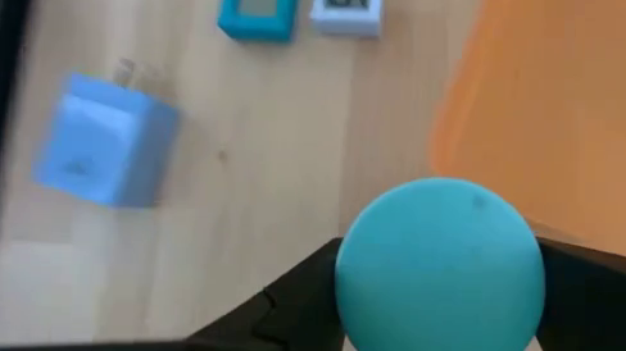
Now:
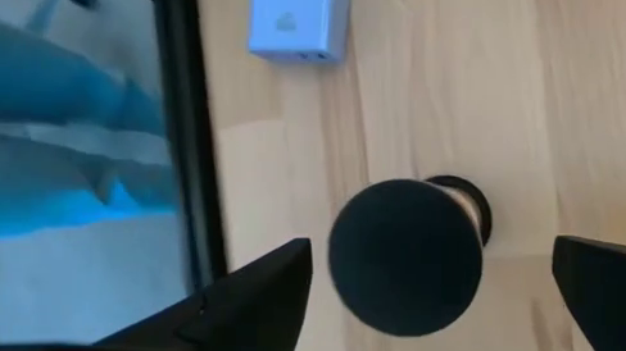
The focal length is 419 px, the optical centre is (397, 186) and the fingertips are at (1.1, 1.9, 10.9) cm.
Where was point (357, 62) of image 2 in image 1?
[164, 208]
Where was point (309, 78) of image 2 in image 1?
[109, 215]
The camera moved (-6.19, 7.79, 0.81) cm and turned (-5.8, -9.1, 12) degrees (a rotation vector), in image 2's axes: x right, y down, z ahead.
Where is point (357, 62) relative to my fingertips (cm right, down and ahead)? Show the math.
Match in image 1: (164, 208)
Lens distortion: small
Corrected for the turn = (164, 208) rotated by (5.8, 9.1, -12) degrees = (250, 204)
Shift in y = 204 - 62 = 142 px
Pixels from centre = 204 - 186 = 18 px
Depth = (focal length · move down - pixels from centre · move ahead) / shift = (419 · 7.79 - 18 · 0.81) / 142 = (3264.01 - 14.58) / 142 = 3249.43 / 142 = 22.9 cm
Right of the camera = (x - centre x) · depth / focal length = (357 - 397) · 22.9 / 419 = -2.2 cm
Down from the camera = (y - centre y) · depth / focal length = (62 - 186) · 22.9 / 419 = -6.8 cm
Offset = (right, down, depth) - fingertips = (-2.2, -6.8, 22.9) - (1.1, 1.9, 10.9) = (-3.3, -8.7, 12.0) cm
Is that point where the fingertips would close? no
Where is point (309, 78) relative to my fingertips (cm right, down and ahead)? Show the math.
Match in image 1: (109, 215)
Lens distortion: small
Corrected for the turn = (109, 215) rotated by (5.8, 9.1, -12) degrees = (206, 219)
Shift in y = 219 - 78 = 141 px
Pixels from centre = 219 - 186 = 33 px
Depth = (focal length · move down - pixels from centre · move ahead) / shift = (419 · 7.79 - 33 · 0.81) / 141 = (3264.01 - 26.73) / 141 = 3237.28 / 141 = 23.0 cm
Right of the camera = (x - centre x) · depth / focal length = (309 - 397) · 23.0 / 419 = -4.8 cm
Down from the camera = (y - centre y) · depth / focal length = (78 - 186) · 23.0 / 419 = -5.9 cm
Offset = (right, down, depth) - fingertips = (-4.8, -5.9, 23.0) - (1.1, 1.9, 10.9) = (-5.9, -7.8, 12.1) cm
Is that point where the fingertips would close? no
